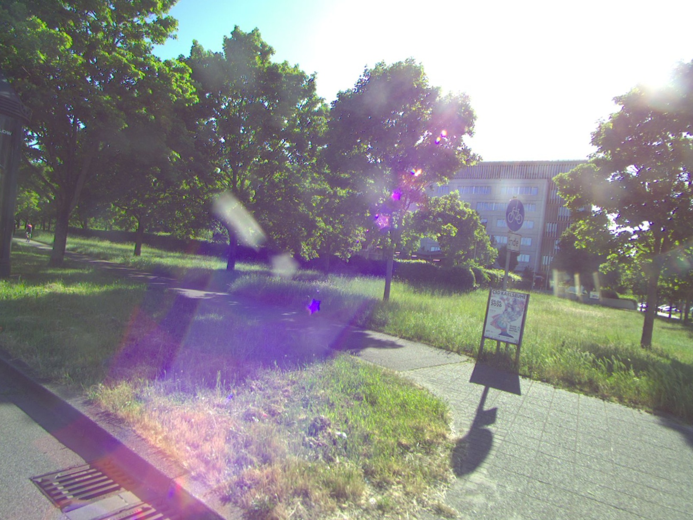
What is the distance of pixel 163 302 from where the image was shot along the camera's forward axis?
28.6 feet

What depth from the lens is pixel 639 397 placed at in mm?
6176

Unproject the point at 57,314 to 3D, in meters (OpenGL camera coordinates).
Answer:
(-4.57, -0.83, -6.61)

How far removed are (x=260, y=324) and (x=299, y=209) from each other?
1622 cm

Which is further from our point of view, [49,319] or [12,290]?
[12,290]

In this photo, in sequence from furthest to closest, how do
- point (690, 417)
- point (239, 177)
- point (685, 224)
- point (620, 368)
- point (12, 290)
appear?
point (239, 177) → point (685, 224) → point (12, 290) → point (620, 368) → point (690, 417)

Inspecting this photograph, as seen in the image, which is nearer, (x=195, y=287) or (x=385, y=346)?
(x=385, y=346)

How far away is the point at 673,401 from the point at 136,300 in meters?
9.28

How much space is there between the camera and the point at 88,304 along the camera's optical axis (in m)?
7.34

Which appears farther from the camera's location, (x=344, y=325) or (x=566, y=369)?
(x=344, y=325)

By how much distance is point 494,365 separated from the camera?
7243 mm

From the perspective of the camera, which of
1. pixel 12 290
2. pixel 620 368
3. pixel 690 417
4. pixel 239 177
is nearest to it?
pixel 690 417

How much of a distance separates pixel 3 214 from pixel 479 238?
36951mm

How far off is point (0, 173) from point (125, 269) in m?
10.1

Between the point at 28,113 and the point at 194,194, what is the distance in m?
10.3

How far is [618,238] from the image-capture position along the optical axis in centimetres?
1497

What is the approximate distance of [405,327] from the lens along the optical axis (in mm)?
9094

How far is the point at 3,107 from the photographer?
33.3ft

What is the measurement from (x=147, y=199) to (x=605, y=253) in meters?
21.0

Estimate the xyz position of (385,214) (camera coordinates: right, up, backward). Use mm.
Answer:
(1591, 1788, -17762)

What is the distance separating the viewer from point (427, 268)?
38009mm

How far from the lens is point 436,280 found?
3764cm

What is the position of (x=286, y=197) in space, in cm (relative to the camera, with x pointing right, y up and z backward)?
(-342, 342, -2451)
